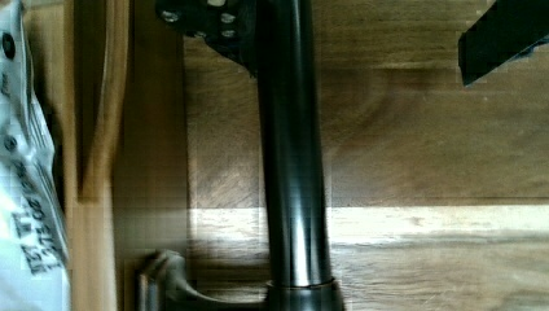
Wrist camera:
distance camera pixel [377, 64]
Give it in centimeters.
approx. 21.3 cm
What's the camera's distance to pixel [257, 290] in centimeters?
approx. 19.8 cm
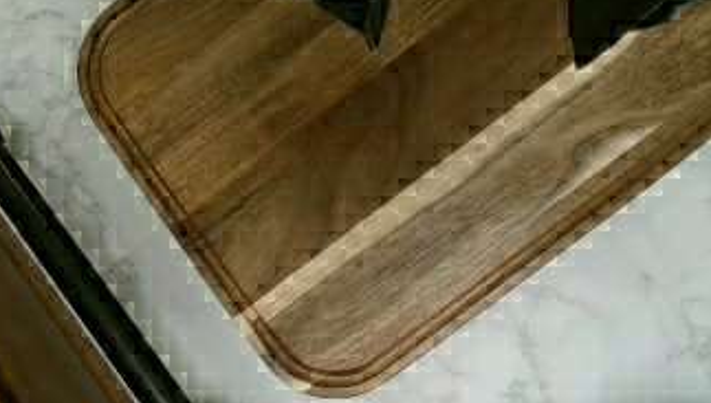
distance camera the black handle @ [56, 254]
Give it in centimeters.
approx. 38.0 cm
What's the camera's distance to pixel [18, 302] in centimeters?
approx. 41.3 cm
